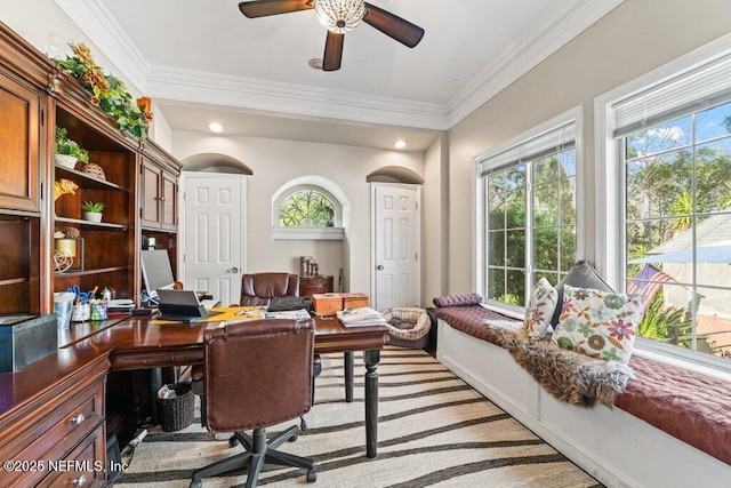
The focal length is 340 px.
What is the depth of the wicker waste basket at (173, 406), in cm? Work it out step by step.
Edges: (176, 382), (176, 431)
Actual size: about 32.0 cm
Size in the image = 431 - 382 = 49 px
Depth = focal length * actual size / size in the image = 340 * 32.0 / 49 = 222.0 cm
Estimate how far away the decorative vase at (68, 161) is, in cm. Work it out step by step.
Edges: (55, 155), (77, 162)
Actual size: about 12.4 cm
Size in the image = sqrt((77 - 55)^2 + (162 - 155)^2) = 23 px
Depth = focal length * actual size / size in the image = 340 * 12.4 / 23 = 183.3 cm
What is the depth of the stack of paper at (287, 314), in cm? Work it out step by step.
Edges: (263, 316), (309, 313)
Actual size: about 27.8 cm
Size in the image = sqrt((309 - 263)^2 + (316 - 313)^2) = 46 px
Depth = focal length * actual size / size in the image = 340 * 27.8 / 46 = 205.5 cm
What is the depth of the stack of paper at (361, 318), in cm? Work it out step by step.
Edges: (336, 317), (384, 315)
Actual size: about 27.7 cm
Size in the image = sqrt((384 - 336)^2 + (317 - 315)^2) = 48 px
Depth = focal length * actual size / size in the image = 340 * 27.7 / 48 = 196.2 cm
